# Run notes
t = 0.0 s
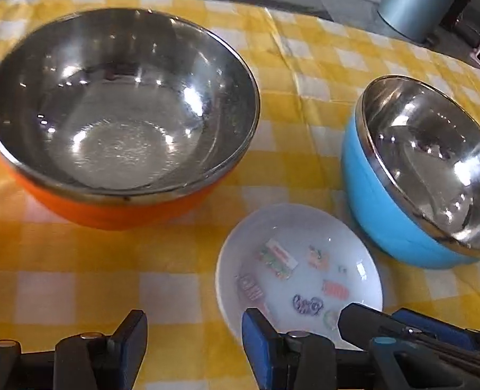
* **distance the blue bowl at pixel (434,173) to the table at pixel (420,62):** 233 mm.
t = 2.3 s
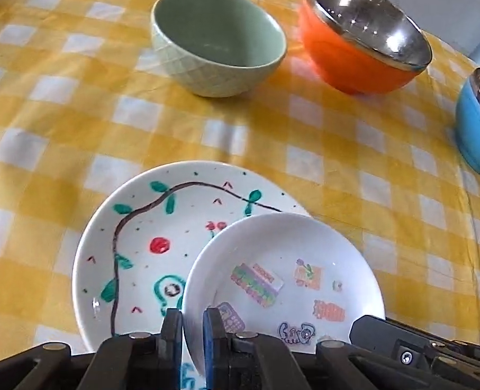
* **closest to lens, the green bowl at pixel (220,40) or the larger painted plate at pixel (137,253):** The larger painted plate.
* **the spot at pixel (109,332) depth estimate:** 170 mm.
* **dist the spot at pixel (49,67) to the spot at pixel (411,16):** 1622 mm.
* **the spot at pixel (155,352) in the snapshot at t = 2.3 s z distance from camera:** 100 mm.
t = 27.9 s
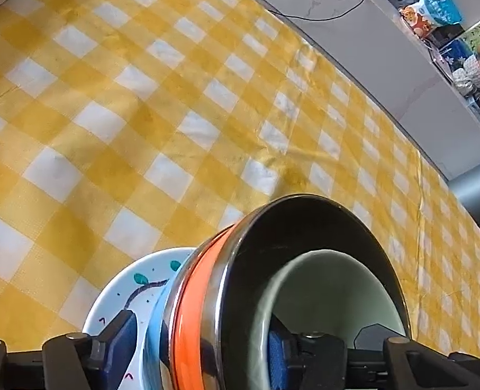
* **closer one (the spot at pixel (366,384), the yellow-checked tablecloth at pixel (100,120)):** The spot at pixel (366,384).
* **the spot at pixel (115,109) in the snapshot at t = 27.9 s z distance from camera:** 270 mm.
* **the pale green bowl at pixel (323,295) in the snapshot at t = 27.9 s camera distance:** 167 mm.
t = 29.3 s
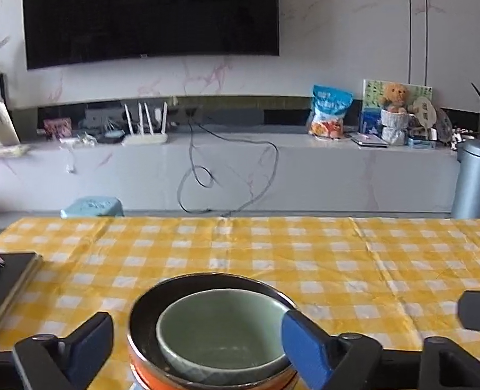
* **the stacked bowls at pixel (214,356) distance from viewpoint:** 260 mm.
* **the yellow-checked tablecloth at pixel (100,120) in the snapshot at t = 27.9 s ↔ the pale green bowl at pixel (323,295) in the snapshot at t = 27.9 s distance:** 187 mm.
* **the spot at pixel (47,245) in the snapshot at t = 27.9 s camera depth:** 200 mm.
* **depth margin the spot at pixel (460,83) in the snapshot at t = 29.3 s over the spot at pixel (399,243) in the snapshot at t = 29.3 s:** 1215 mm.
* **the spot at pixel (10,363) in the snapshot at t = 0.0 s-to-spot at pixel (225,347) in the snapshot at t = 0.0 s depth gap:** 114 mm.
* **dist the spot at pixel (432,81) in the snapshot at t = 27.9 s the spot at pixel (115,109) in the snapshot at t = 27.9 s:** 1528 mm.
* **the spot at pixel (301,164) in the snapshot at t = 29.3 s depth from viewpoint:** 1705 mm.
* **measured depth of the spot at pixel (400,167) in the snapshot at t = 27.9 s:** 505 mm.
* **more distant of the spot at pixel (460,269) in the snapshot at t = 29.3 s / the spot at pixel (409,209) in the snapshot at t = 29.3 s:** The spot at pixel (409,209) in the snapshot at t = 29.3 s.
